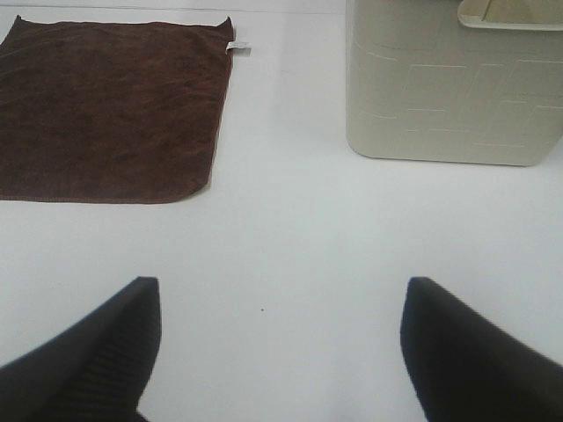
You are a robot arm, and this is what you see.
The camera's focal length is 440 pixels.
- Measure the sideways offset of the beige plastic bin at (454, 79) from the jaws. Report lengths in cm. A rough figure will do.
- Looks like 14 centimeters right.
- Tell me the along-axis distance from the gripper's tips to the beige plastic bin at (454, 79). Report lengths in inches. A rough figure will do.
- 10 inches more.
